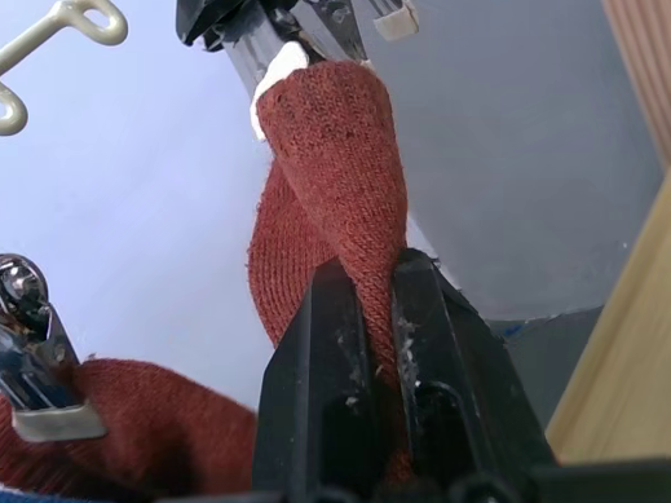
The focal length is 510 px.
**Looking at this photo, what's the depth of point (344, 332)? Reply in plain English.**
Measured from the camera, point (344, 332) is 7 centimeters away.

**Give the 3D distance separating point (388, 184) and point (582, 454). Reply in plain English.**
The vector from point (388, 184) to point (582, 454) has a length of 22 centimeters.

**Along the viewing direction, how far away is point (502, 409)? Reply in plain English.**
In camera coordinates, point (502, 409) has a depth of 6 centimeters.

